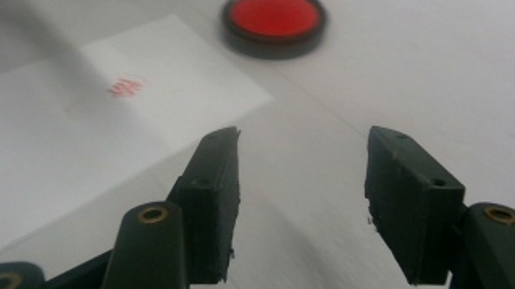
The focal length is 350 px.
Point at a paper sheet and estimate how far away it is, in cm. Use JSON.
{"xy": [47, 131], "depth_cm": 16.9}
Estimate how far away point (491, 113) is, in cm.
18.8
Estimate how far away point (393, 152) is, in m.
0.085
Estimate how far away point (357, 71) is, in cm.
20.7
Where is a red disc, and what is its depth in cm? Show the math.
Location: (273, 13)
Opposite edges: (231, 13), (318, 13)
Span in the image = 318 - 231 = 87 px
Actual span ≈ 5.5 cm
Depth = focal length · actual span / span in the image = 350 · 5.5 / 87 = 22.1 cm
